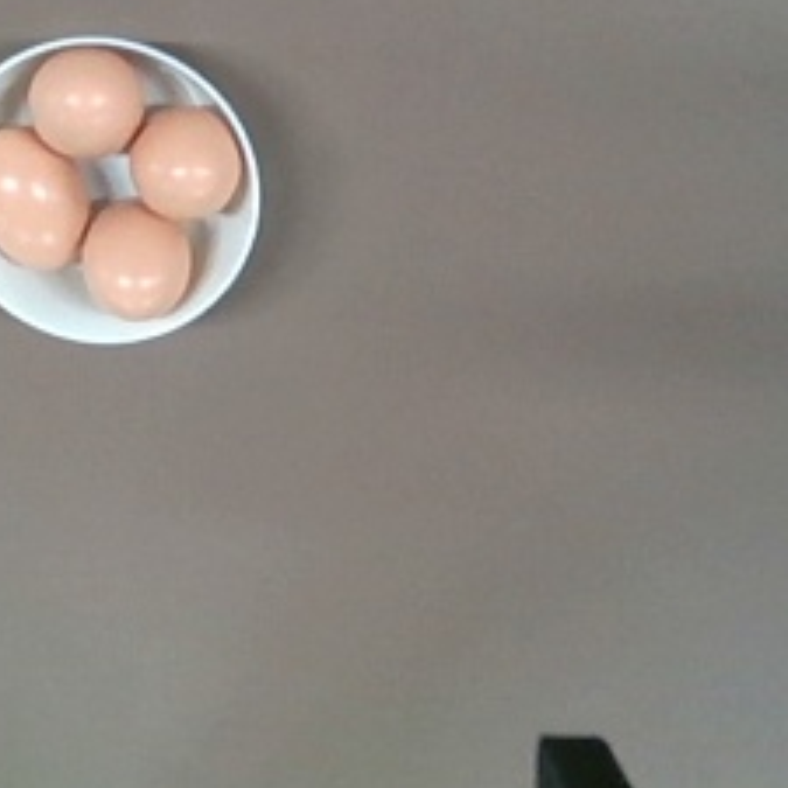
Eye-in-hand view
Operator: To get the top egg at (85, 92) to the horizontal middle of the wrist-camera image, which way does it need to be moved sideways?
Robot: right
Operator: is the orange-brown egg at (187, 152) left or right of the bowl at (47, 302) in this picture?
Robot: right
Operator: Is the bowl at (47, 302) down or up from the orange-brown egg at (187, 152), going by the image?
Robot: down
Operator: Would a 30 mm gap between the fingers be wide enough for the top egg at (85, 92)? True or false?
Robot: false
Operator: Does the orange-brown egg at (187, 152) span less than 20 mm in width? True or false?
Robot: false
